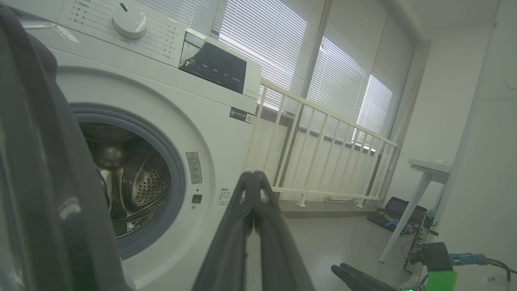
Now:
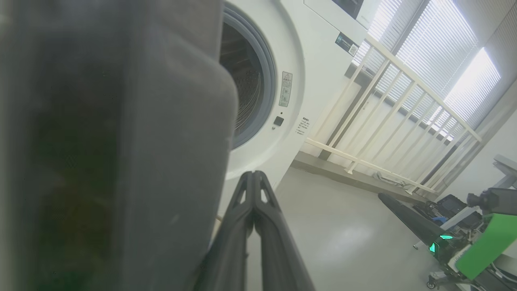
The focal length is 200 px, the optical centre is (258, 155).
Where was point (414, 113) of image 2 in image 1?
[337, 138]
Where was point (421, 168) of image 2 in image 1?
[361, 181]
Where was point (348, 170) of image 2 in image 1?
[300, 203]
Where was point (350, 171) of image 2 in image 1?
[303, 204]
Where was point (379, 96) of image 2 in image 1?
[304, 131]
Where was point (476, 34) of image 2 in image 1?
[362, 68]
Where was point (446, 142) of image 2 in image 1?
[372, 153]
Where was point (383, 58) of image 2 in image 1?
[297, 101]
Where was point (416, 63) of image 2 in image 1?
[324, 98]
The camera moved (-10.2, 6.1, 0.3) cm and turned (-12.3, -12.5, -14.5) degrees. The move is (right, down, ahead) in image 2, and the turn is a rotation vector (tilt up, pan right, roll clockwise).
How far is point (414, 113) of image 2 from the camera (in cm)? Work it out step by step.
In image 1: (337, 138)
Lens distortion: small
Corrected for the turn = (337, 138) rotated by (12.3, 12.5, 14.5) degrees = (405, 119)
Disparity in x = 405 − 414 = -9 px, too small to triangulate
Estimated depth ≈ 172.8 cm
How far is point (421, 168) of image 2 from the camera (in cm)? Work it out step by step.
In image 1: (361, 181)
Lens distortion: small
Corrected for the turn = (361, 181) rotated by (12.3, 12.5, 14.5) degrees = (415, 173)
Disparity in x = 415 − 421 = -6 px, too small to triangulate
Estimated depth ≈ 212.8 cm
